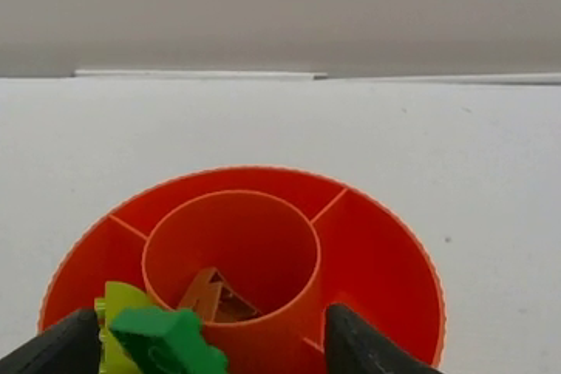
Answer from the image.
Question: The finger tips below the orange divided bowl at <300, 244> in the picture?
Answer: yes

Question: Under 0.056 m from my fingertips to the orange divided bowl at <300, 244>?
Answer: no

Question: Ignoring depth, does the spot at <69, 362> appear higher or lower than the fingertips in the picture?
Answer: lower

